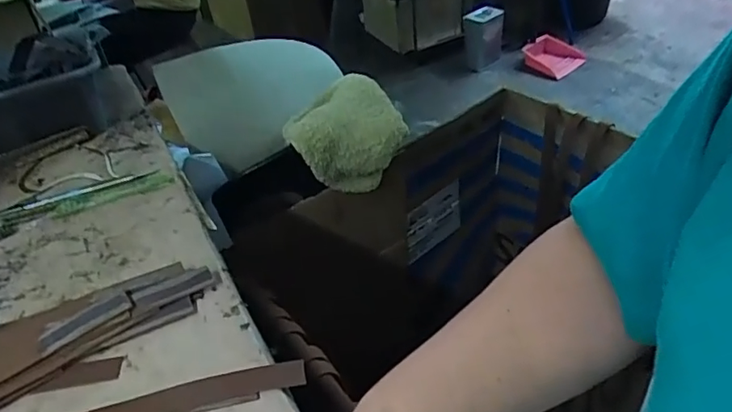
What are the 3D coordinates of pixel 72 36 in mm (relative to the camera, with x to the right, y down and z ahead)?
(-326, -188, 610)

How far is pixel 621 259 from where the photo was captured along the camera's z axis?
288 millimetres

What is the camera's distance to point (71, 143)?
637 mm

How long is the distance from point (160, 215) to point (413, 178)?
0.500 m

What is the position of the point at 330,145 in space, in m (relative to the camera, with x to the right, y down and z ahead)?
(-0.046, -0.080, 0.724)

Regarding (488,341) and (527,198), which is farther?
(527,198)

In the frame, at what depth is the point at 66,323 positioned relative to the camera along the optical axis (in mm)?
409

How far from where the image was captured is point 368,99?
753mm

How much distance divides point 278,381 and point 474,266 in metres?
0.881

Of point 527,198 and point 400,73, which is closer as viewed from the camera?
point 527,198

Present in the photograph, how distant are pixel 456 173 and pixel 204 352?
699 millimetres

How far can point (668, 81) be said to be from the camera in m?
2.144

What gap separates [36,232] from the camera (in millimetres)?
531

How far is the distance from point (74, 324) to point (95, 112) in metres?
0.326

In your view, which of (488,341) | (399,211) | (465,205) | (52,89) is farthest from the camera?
(465,205)

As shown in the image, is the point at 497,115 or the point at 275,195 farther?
the point at 497,115

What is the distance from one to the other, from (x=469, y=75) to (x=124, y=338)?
2077 millimetres

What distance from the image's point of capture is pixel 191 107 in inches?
30.60

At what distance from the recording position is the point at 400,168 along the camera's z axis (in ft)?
2.958

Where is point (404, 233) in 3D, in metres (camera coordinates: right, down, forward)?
(0.070, 0.049, 1.005)

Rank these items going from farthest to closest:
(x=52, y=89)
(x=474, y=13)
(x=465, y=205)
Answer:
1. (x=474, y=13)
2. (x=465, y=205)
3. (x=52, y=89)

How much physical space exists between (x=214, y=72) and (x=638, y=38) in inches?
89.96

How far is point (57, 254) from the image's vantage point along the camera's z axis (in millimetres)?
505
